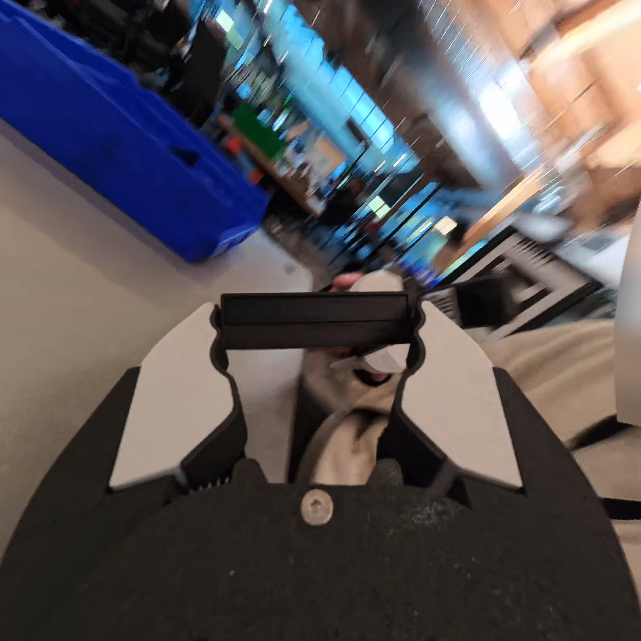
The range from the camera to the blue bin @ (104, 139) is 297 mm.
The range from the camera to pixel (156, 430) is 67 mm.
The range from the camera to pixel (231, 25) is 4600 mm.
The range from the camera to the pale table @ (69, 312) is 205 mm.
The range from the camera to pixel (236, 389) is 78 mm.
The range from the camera to the black rectangular block @ (313, 322) is 120 mm.
Pixel (236, 389) and pixel (236, 5) are 7254 mm apart.
